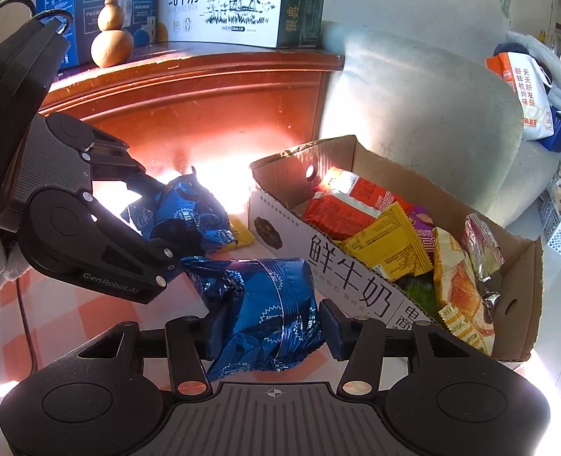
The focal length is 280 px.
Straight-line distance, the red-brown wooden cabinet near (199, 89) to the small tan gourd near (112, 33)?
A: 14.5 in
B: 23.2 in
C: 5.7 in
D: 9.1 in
C
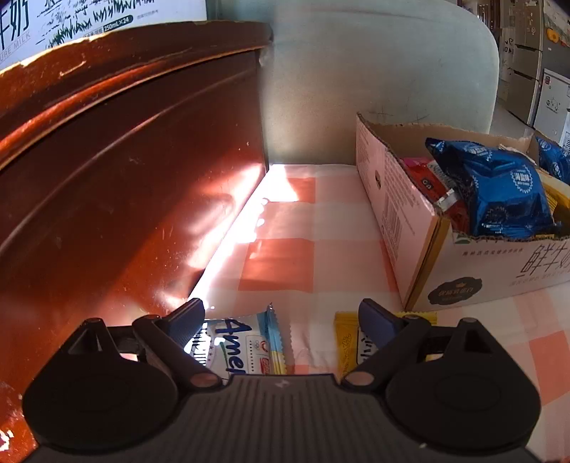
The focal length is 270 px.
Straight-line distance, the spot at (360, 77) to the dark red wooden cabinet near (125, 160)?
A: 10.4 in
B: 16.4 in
A
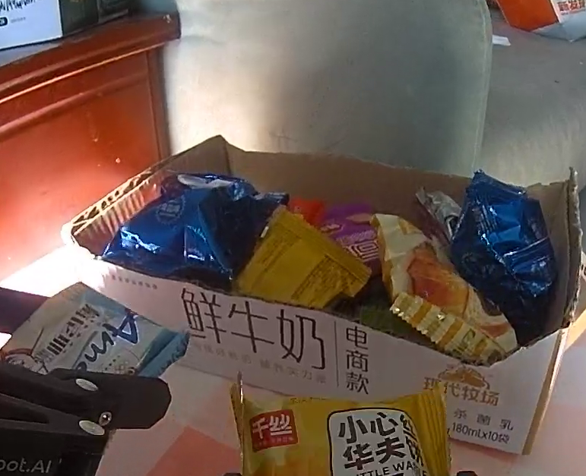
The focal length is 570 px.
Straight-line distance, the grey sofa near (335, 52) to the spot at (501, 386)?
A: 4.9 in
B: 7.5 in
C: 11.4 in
C
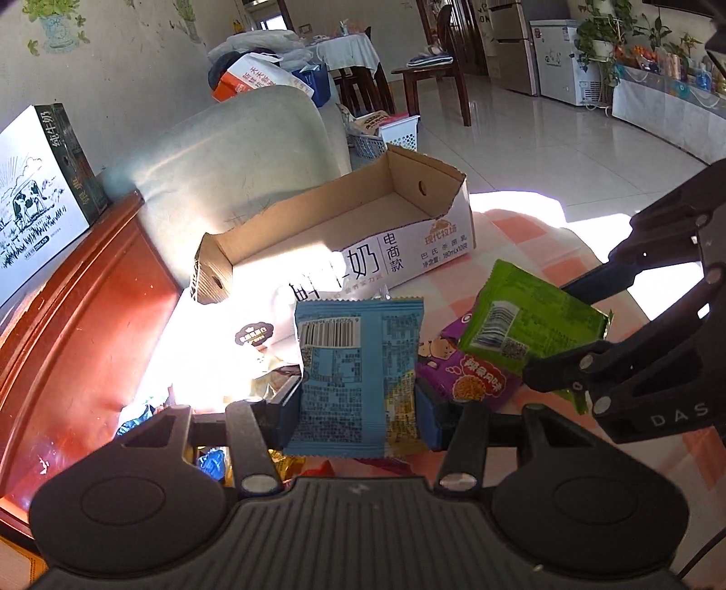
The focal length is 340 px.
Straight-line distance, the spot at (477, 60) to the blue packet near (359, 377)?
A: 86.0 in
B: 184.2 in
B
